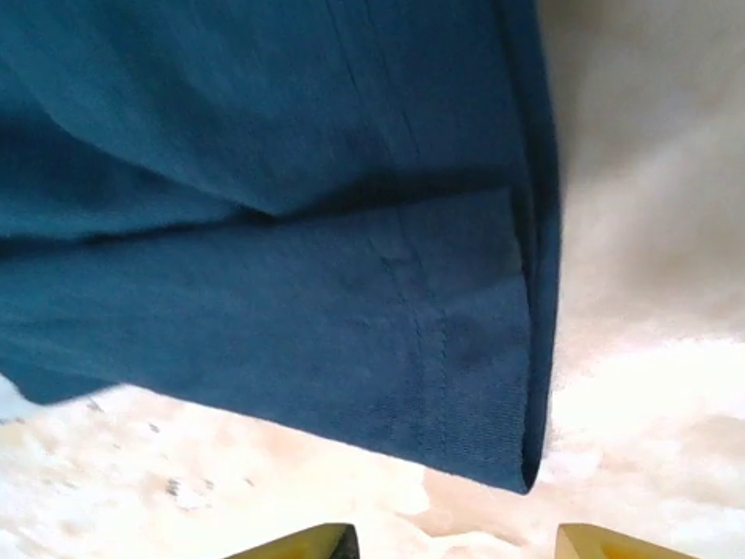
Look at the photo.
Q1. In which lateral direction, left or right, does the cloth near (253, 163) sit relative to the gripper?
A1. left

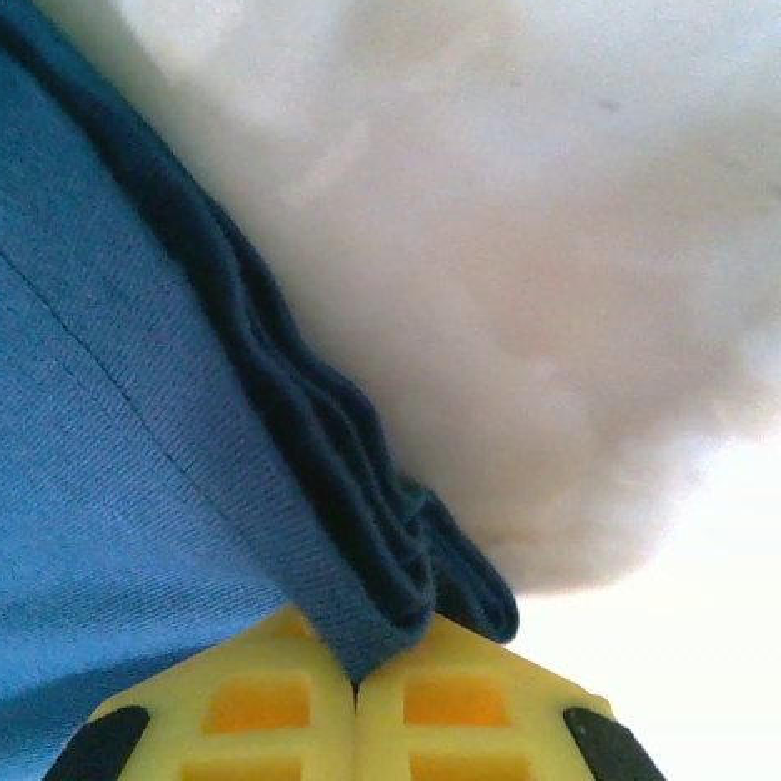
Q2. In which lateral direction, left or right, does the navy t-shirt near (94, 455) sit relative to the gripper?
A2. left

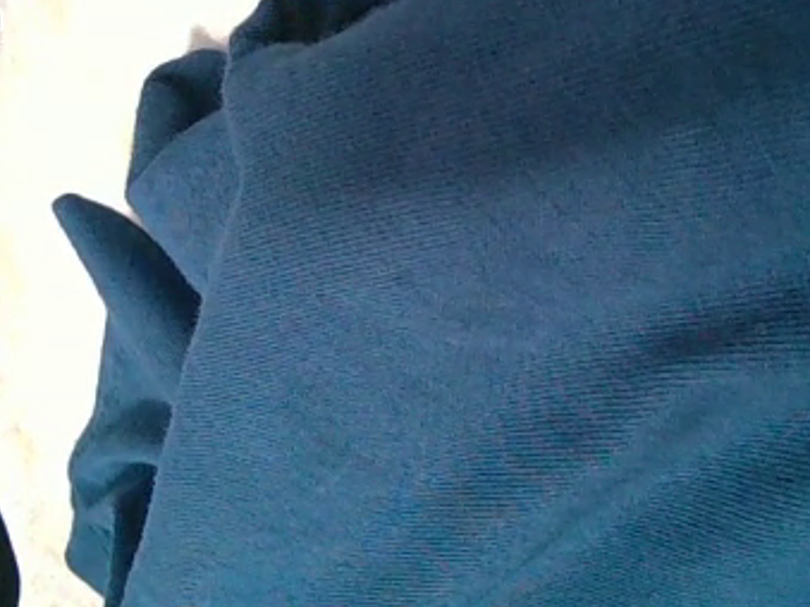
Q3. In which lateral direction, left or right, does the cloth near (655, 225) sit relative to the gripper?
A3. right

